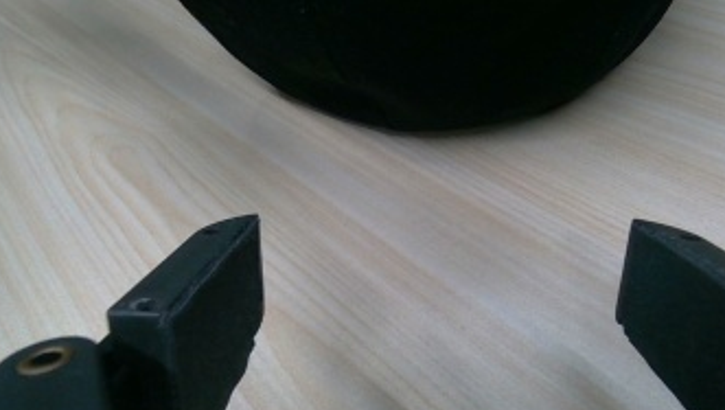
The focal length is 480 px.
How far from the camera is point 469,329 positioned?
0.123 m

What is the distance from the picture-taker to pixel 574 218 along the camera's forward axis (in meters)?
0.136

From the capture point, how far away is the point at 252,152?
183 mm

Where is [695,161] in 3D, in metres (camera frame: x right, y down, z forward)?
(0.102, -0.013, 0.139)

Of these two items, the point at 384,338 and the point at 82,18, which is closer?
the point at 384,338

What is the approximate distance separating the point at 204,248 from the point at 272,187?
0.296 feet

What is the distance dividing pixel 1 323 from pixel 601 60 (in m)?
0.208

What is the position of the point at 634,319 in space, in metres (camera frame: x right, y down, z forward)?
(0.051, 0.021, 0.085)

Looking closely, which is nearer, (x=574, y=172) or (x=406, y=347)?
(x=406, y=347)

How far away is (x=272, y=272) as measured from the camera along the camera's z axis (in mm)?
147

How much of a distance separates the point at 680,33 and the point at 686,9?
17 millimetres

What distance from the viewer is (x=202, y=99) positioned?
0.211m

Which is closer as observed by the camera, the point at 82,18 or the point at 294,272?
the point at 294,272

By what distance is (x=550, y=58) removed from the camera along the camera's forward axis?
0.137 meters

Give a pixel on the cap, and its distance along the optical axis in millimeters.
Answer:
(423, 18), 125 millimeters

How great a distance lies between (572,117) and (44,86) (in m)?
0.247

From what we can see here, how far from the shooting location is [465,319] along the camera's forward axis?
0.125 m

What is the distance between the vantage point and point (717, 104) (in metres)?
0.150
